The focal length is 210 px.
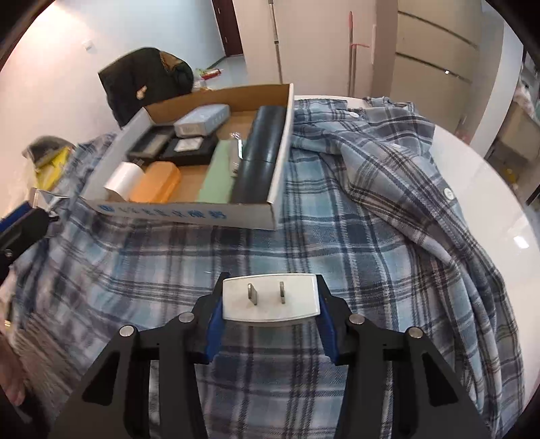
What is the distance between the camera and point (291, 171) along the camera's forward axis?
0.651 ft

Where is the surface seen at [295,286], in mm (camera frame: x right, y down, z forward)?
(12, 28, 93)

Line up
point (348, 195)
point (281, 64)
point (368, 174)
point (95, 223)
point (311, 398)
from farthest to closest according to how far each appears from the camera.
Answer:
point (281, 64), point (95, 223), point (348, 195), point (368, 174), point (311, 398)

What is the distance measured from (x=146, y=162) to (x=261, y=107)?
155 millimetres

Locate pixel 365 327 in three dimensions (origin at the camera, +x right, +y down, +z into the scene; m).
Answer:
(0.040, 0.042, 0.072)

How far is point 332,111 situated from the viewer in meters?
0.222

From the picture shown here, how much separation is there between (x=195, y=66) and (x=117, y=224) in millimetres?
3363

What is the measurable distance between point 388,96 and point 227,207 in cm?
120.2

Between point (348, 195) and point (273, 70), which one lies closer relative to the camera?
point (348, 195)

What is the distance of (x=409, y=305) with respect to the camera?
0.118 metres

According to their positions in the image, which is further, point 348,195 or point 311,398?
point 348,195

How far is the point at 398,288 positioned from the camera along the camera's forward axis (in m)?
0.125

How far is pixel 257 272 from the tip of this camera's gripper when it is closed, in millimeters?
23

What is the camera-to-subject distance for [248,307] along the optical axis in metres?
0.091

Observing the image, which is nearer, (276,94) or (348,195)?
(348,195)

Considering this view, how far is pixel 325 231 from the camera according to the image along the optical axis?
158 mm

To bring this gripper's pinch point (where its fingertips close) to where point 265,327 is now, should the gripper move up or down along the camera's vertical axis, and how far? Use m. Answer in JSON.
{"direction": "down", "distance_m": 0.032}

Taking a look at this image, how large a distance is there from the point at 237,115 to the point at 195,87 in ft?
6.820

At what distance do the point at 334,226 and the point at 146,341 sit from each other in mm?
147

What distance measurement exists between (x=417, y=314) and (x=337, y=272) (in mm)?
73

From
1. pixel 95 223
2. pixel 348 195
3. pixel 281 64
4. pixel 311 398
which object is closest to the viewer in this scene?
pixel 311 398

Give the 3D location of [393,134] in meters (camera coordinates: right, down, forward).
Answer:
(0.145, -0.107, 0.194)

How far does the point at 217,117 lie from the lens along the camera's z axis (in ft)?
0.737

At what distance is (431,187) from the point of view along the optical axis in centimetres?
14.3

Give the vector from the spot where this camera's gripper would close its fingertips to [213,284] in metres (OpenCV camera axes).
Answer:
(-0.043, 0.008, 0.019)

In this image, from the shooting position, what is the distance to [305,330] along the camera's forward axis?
0.124m

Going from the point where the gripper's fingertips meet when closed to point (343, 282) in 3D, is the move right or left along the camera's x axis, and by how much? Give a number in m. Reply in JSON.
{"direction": "right", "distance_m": 0.051}
